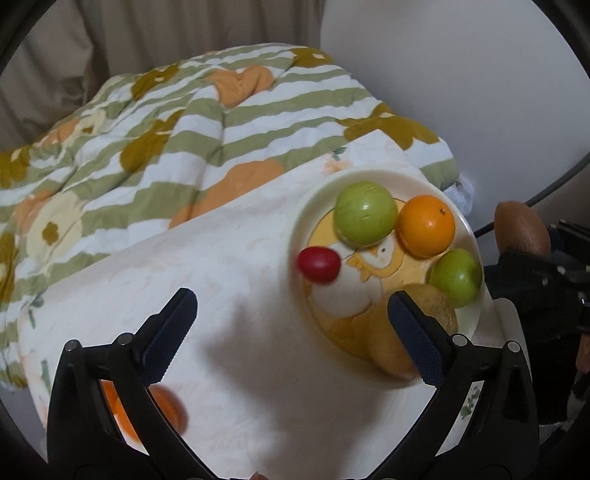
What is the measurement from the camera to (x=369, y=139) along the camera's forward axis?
259 mm

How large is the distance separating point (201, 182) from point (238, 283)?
31.2cm

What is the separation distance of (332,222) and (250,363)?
0.143 meters

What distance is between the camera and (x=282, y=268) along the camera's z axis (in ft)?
0.524

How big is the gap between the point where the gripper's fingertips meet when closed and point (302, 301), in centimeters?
4.3

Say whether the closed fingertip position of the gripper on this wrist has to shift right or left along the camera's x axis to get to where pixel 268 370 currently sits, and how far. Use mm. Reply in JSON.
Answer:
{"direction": "left", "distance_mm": 20}

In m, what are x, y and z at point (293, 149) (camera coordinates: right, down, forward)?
(0.000, -0.153, 0.436)

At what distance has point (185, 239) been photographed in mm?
204

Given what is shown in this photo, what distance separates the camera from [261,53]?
0.732 metres

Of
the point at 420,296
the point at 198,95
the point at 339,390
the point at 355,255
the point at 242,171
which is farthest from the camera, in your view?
the point at 198,95

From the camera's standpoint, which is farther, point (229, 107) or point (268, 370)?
point (229, 107)

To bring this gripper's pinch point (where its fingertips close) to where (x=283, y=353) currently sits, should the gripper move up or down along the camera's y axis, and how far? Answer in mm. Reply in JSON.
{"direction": "down", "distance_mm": 67}

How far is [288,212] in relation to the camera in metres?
0.219

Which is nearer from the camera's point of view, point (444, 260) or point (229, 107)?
point (444, 260)

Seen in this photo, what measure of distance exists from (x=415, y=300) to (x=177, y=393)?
0.663 ft

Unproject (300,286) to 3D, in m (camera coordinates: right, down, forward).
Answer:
(0.005, 0.047, 0.175)

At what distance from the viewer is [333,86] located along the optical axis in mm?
606

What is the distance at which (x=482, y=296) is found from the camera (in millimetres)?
149

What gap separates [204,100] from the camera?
0.500 meters

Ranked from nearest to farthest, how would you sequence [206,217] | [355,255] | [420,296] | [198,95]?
[420,296] → [355,255] → [206,217] → [198,95]

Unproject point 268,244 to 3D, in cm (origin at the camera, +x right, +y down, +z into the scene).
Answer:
(-2.2, 1.6, 20.3)

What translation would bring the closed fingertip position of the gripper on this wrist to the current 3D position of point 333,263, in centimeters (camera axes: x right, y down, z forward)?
(3.0, -0.7, 3.6)

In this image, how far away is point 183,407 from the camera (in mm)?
131

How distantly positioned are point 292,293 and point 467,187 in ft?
2.283

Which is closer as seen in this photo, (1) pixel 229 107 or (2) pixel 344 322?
(2) pixel 344 322

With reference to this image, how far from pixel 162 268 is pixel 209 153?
34.0 cm

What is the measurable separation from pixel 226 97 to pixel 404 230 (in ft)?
1.950
